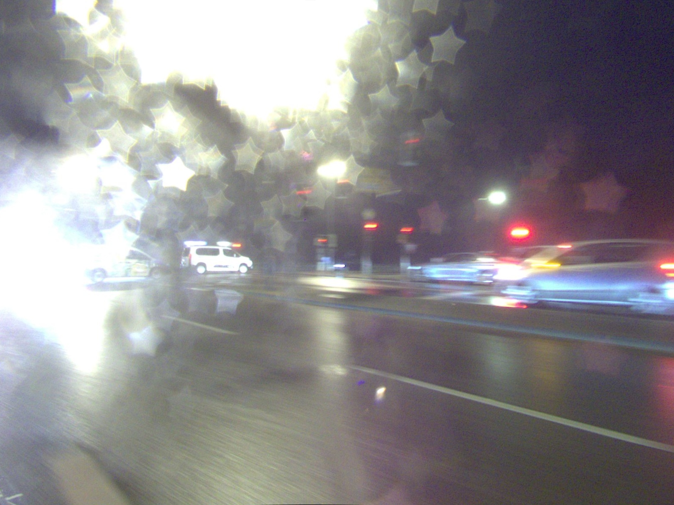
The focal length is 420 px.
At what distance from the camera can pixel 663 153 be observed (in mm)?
31129

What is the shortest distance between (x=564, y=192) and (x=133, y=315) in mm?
32568

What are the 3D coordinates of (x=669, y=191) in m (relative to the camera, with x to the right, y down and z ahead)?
(23.30, -4.21, 31.00)

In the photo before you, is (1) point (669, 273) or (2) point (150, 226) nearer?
(1) point (669, 273)

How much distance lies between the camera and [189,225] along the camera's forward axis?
50294 mm

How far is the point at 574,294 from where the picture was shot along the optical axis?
31.6ft

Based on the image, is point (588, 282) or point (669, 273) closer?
point (669, 273)

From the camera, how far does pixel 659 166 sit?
3144cm

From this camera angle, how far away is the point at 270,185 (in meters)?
13.9

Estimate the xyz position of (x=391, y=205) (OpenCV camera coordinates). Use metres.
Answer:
(3.59, -3.08, 28.23)

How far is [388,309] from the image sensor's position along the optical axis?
9.39 metres

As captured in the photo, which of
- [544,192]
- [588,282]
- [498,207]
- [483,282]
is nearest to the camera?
[588,282]

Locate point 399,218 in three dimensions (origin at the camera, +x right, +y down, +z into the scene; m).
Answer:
(4.08, -2.23, 28.16)

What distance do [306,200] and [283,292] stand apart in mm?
2884

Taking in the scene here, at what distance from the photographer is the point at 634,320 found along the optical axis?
23.9 feet

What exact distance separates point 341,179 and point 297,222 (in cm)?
1483

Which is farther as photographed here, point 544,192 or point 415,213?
point 544,192

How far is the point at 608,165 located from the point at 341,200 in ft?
82.8

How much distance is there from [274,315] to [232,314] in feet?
3.41

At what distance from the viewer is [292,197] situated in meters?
13.2

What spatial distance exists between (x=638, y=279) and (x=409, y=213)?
74.7ft

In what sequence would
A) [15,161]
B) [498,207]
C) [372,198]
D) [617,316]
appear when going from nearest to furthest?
[15,161] → [617,316] → [372,198] → [498,207]

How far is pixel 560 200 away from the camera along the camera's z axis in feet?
110
